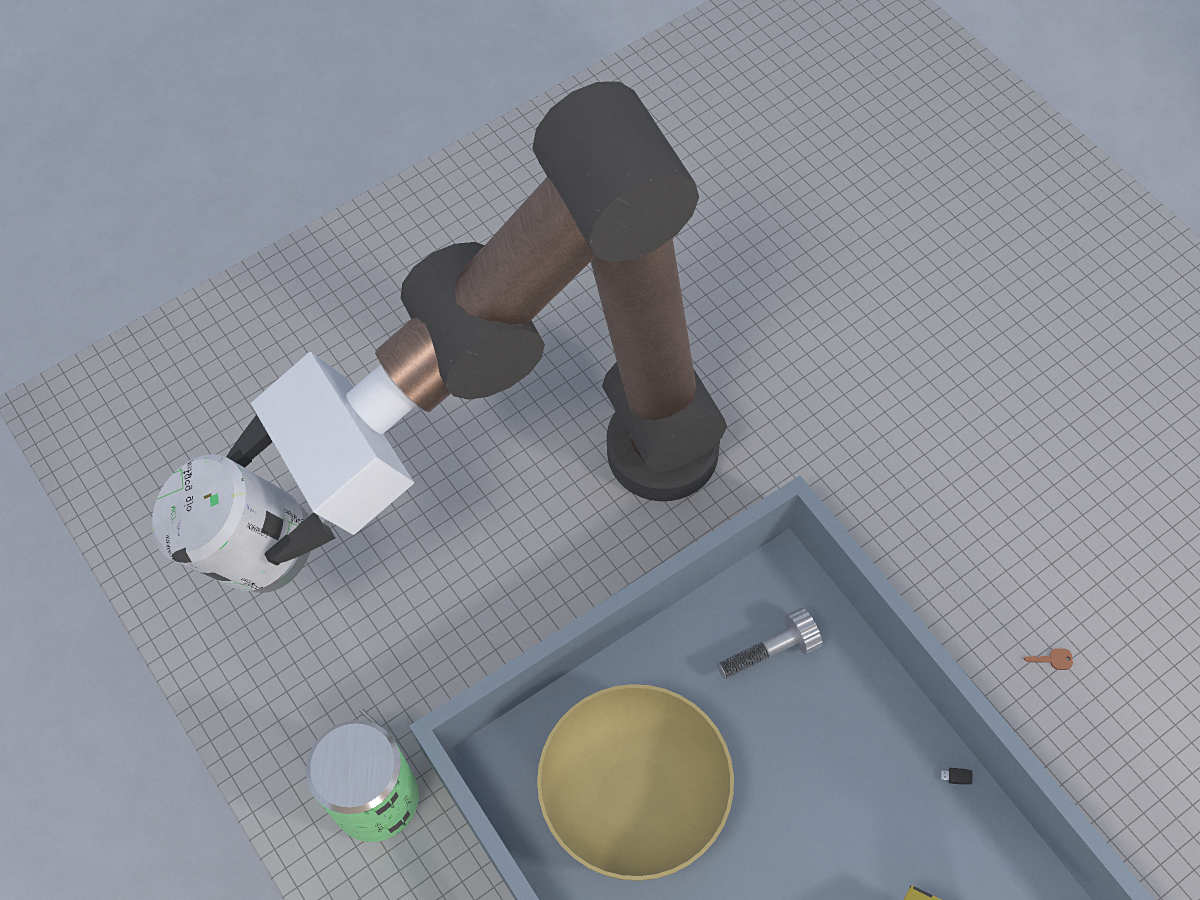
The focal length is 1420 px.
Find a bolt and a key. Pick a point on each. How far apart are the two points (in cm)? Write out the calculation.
Bolt: pixel (773, 645), depth ≈ 122.3 cm
Key: pixel (1055, 659), depth ≈ 123.8 cm
Difference in the image plane ≈ 24.9 cm
Depth difference = 123.8 − 122.3 = 1.5 cm
Total distance = √(difference in the image plane² + depth difference²) = √(24.9² + 1.5²) = 24.9 cm
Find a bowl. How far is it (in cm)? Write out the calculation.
Position in the image: (635, 782)
Edge pixels: (566, 713), (704, 851)
Apparent size = √((704 − 566)² + (851 − 713)²) = 195 px
Physical size ≈ 15.7 cm
Depth = focal length × physical size / apparent size = 1420 × 15.7 / 195 = 114.3 cm
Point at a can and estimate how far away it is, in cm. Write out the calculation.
Position in the image: (362, 780)
Edge pixels: (324, 807), (402, 755)
Apparent size = √((402 − 324)² + (807 − 755)²) = 94 px
Physical size ≈ 7.0 cm
Depth = focal length × physical size / apparent size = 1420 × 7.0 / 94 = 105.7 cm
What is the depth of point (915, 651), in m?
1.192
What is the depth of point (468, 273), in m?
1.021
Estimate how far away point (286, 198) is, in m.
2.331
